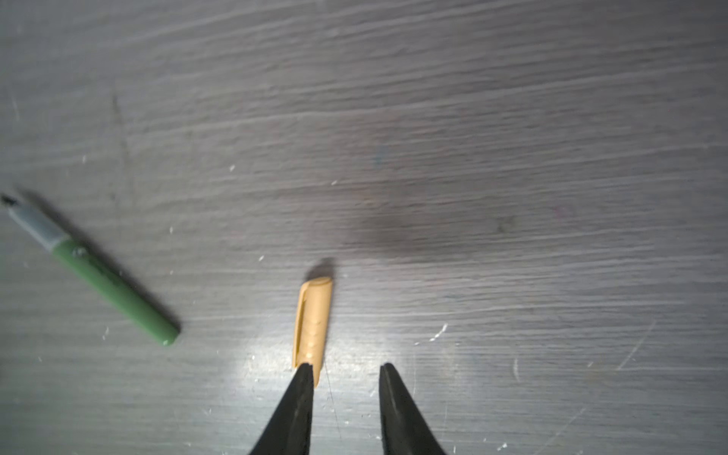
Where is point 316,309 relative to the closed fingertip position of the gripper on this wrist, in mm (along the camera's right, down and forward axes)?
(-16, -11, 40)

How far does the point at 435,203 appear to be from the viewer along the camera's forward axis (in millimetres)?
124

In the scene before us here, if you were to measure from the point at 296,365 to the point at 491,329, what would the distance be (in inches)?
4.18

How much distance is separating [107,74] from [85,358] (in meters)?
0.166

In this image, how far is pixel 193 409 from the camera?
6.41 inches

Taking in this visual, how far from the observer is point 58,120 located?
140 millimetres

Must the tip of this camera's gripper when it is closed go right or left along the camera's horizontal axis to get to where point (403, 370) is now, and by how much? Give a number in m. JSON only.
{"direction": "right", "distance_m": 0.032}

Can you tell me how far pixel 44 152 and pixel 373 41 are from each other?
0.623 ft

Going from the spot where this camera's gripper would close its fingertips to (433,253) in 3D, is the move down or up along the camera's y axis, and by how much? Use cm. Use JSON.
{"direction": "up", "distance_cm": 3.9}

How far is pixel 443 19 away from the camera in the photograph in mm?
111

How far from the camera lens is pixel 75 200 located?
0.147 m

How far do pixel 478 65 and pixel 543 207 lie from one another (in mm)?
68

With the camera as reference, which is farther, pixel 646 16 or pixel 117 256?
pixel 117 256

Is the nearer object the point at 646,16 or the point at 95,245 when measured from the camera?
the point at 646,16

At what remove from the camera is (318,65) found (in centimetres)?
12.0

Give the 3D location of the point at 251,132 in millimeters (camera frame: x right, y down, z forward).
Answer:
(-49, -46, 129)

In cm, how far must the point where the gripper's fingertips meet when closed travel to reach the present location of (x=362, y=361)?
5.3

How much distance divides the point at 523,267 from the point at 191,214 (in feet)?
0.572

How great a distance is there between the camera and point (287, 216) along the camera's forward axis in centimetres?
13.4

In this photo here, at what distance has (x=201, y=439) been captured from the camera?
16.6cm

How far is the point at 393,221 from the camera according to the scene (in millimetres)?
128

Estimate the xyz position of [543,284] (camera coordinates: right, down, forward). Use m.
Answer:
(0.096, 0.025, 0.124)

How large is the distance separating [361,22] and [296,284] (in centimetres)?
12.3

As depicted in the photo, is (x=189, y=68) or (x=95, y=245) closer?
(x=189, y=68)

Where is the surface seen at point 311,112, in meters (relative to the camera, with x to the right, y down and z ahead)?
(-0.018, -0.054, 0.124)
